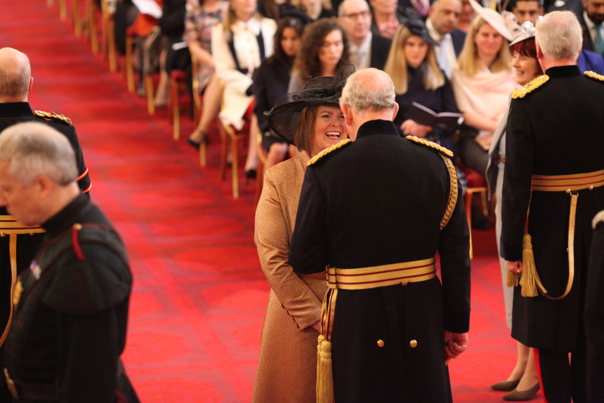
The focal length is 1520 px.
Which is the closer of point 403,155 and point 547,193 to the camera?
point 403,155

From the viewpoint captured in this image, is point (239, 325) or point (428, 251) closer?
point (428, 251)

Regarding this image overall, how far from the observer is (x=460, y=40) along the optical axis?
452 inches

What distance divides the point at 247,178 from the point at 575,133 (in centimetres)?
689

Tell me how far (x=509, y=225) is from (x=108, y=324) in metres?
2.69

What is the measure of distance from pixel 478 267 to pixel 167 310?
7.48 ft

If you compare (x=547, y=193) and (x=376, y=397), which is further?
(x=547, y=193)

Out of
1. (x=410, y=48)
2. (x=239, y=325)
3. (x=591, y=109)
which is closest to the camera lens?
(x=591, y=109)

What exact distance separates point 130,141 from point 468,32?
5539 millimetres

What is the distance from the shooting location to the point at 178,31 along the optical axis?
14.6 metres

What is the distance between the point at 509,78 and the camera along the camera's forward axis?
33.6ft

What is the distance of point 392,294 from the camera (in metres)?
4.57

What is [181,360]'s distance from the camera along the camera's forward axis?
7684 mm

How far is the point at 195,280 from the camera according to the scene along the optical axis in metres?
9.62

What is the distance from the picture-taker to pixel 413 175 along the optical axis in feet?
14.5

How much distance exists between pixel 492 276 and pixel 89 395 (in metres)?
6.38

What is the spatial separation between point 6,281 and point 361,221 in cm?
155

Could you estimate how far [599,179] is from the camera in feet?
19.6

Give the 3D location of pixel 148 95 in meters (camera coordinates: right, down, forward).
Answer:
(-1.63, -1.13, 16.22)

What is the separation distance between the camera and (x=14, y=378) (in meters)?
3.82

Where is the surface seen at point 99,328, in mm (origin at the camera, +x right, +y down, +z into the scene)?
(-477, 298, 3590)

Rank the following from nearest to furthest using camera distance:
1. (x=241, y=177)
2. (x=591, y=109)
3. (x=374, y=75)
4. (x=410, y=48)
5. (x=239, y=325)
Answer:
(x=374, y=75), (x=591, y=109), (x=239, y=325), (x=410, y=48), (x=241, y=177)

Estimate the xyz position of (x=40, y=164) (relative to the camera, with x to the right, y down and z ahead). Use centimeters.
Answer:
(-61, -9, 358)
